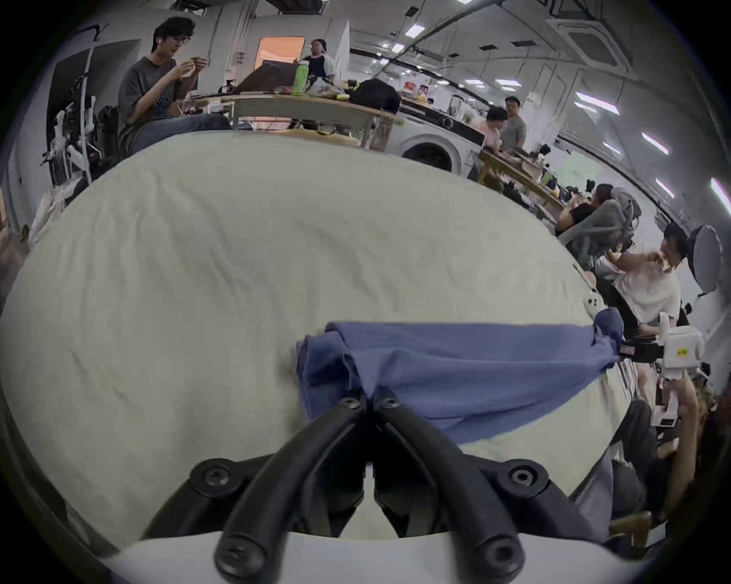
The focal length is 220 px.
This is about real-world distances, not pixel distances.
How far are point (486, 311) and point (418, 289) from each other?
0.345ft

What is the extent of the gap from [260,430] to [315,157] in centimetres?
61.4

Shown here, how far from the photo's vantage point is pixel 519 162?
1139 millimetres

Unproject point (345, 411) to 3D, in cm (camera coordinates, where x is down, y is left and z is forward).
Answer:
(5.1, 0.9, 8.4)

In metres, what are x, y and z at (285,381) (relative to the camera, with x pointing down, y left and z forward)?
(0.068, 0.061, 0.149)

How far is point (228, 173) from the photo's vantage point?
334mm

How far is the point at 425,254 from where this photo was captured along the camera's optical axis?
0.309 meters

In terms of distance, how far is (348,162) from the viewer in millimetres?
543

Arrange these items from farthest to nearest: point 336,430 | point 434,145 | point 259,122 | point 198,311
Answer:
point 259,122
point 434,145
point 198,311
point 336,430

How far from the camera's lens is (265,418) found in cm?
12.7

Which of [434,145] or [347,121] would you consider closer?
[347,121]

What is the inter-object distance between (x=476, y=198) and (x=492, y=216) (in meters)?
0.152

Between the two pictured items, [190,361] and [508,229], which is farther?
[508,229]

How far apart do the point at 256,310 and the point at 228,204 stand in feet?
0.668

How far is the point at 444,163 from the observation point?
1168 mm

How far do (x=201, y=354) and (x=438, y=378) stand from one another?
0.185 metres

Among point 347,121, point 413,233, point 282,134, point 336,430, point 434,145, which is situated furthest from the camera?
point 434,145

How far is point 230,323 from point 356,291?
128 millimetres

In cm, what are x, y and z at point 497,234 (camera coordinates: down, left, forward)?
(-15.1, -34.1, 48.1)

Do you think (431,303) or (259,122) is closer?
(431,303)

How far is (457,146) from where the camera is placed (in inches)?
40.66

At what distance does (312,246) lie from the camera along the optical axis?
0.253m

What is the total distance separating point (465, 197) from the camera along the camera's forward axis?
0.626 m
